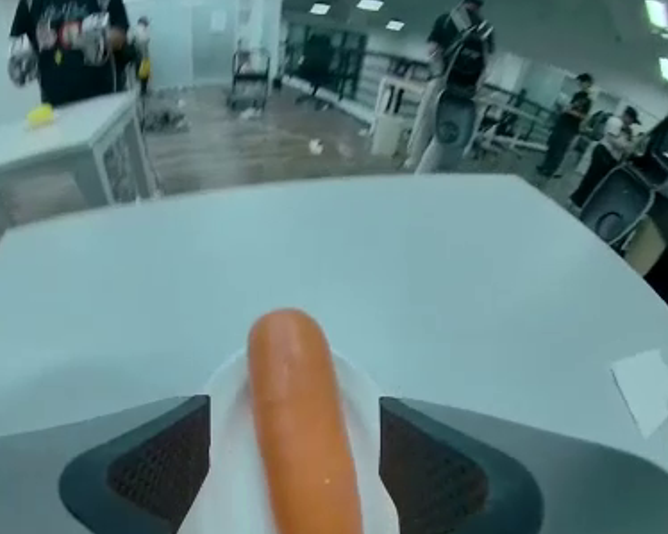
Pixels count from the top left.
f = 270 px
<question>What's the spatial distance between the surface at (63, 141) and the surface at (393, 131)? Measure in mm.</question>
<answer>about 2612mm</answer>
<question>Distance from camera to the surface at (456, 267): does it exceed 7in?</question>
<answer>yes</answer>
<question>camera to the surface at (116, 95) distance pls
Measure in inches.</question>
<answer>about 26.7in</answer>
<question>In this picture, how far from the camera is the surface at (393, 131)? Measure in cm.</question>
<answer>about 247.3cm</answer>
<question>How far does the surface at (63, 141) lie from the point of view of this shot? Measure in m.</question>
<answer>about 0.396m</answer>
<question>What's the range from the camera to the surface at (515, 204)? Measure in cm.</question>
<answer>about 47.5cm</answer>
